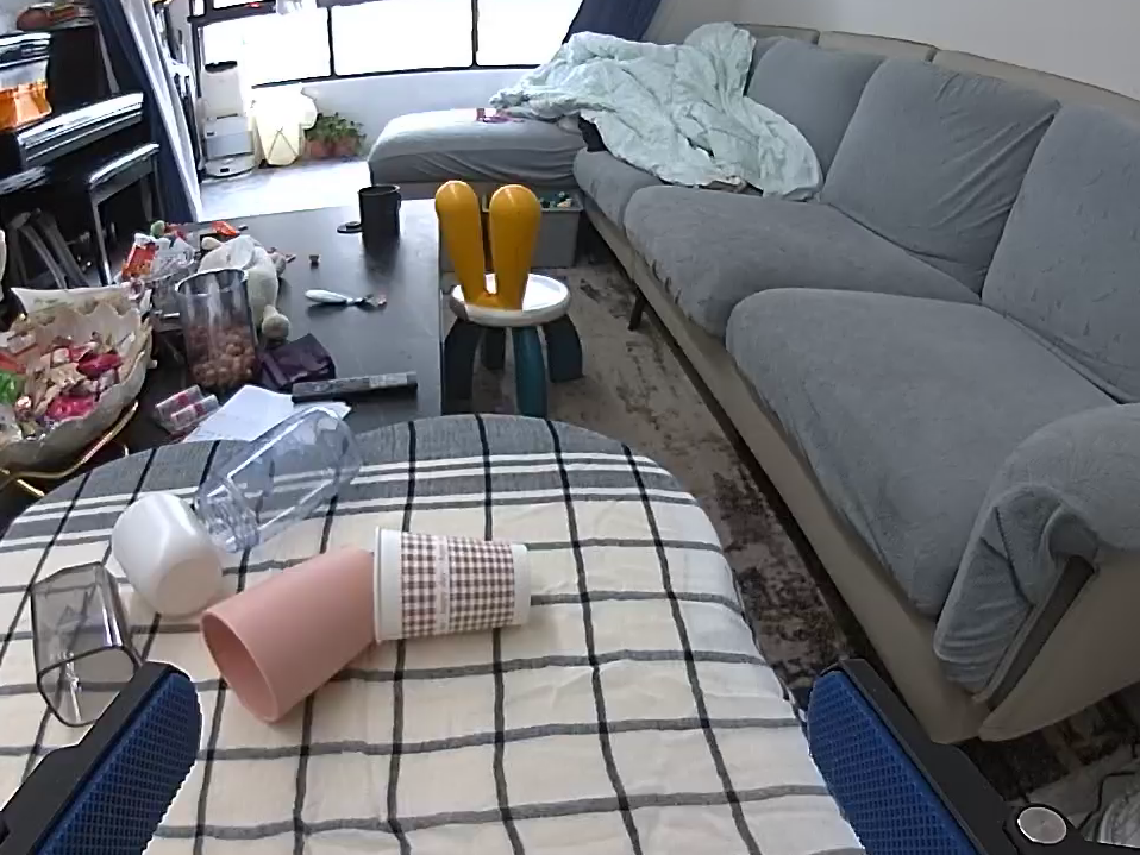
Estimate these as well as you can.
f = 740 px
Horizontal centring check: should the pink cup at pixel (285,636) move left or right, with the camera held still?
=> Right
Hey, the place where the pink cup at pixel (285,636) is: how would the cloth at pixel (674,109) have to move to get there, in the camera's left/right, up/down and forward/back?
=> Left by 67.5 cm, down by 123.2 cm, back by 179.1 cm
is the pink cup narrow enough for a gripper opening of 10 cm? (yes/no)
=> Yes
